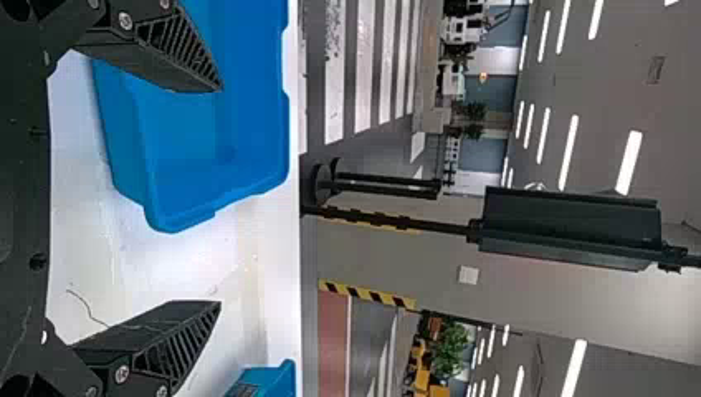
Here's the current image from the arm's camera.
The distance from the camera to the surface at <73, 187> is 0.29 m.
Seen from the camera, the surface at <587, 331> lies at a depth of 2.37 m.
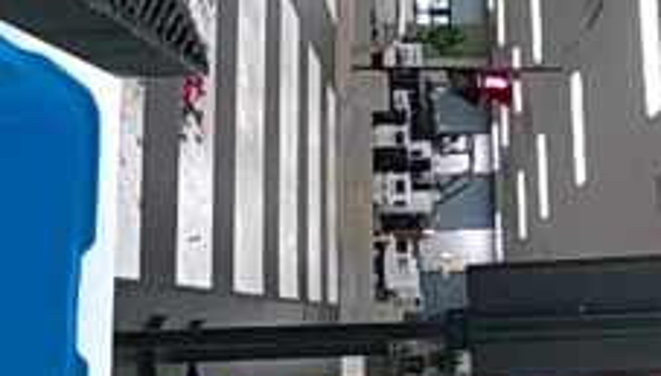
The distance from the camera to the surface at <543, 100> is 7.65 m.
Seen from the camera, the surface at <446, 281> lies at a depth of 9.18 m.
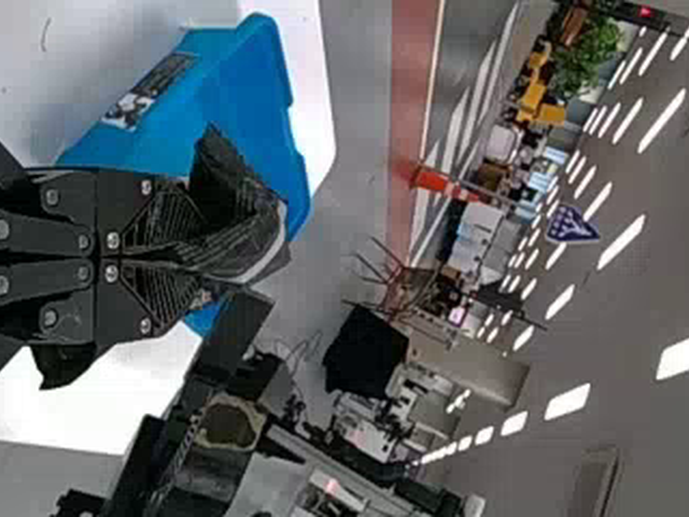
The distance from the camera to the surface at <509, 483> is 5.23 m.
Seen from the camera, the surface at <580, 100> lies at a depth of 9.01 m.
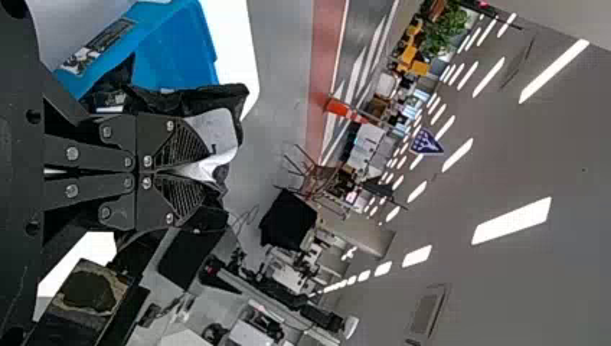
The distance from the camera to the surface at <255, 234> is 4.85 m.
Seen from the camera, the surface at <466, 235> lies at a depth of 3.95 m.
